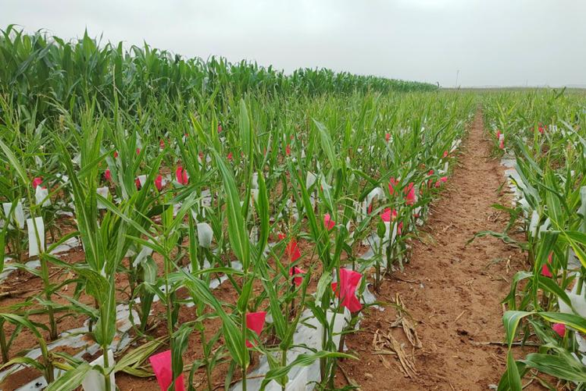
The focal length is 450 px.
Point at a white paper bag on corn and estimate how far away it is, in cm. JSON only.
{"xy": [33, 236], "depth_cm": 188.6}
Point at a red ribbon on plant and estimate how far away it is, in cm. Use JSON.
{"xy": [348, 289], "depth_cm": 183.2}
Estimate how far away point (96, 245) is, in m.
1.325
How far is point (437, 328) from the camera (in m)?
2.416
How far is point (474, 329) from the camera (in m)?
2.413
